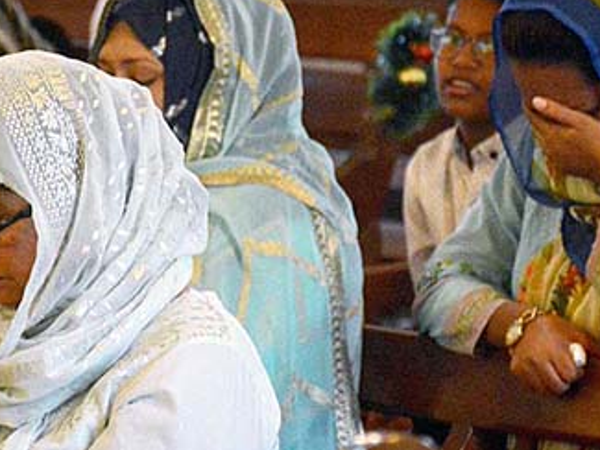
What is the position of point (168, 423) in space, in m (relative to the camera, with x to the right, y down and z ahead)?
(-0.14, 0.20, 2.26)

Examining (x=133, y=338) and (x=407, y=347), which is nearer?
(x=133, y=338)

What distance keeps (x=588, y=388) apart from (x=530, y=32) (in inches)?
20.0

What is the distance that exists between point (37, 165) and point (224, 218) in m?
1.02

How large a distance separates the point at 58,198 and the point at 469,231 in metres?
1.27

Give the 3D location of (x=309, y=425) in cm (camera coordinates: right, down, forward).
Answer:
(1, 29, 320)

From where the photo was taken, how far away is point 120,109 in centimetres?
240

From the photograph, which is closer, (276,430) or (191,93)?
(276,430)

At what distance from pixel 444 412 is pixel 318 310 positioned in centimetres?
24

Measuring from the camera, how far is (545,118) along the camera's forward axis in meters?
3.10

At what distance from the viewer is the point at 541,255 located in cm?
332

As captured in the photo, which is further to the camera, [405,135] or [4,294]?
[405,135]

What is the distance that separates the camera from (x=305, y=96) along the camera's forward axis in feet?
19.2

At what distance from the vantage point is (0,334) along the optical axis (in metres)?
2.36

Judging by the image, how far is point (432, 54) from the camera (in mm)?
4889

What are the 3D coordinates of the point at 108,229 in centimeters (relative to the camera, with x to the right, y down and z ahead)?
(-21, 1, 234)

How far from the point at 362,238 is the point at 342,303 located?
1874mm

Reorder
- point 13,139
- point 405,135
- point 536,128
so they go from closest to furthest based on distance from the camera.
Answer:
point 13,139, point 536,128, point 405,135

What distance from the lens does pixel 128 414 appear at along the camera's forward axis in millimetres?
2277

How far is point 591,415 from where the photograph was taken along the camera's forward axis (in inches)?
119

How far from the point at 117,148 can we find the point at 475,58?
68.8 inches

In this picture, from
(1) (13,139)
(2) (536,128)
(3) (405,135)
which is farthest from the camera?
(3) (405,135)

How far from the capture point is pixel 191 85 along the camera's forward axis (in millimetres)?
3477
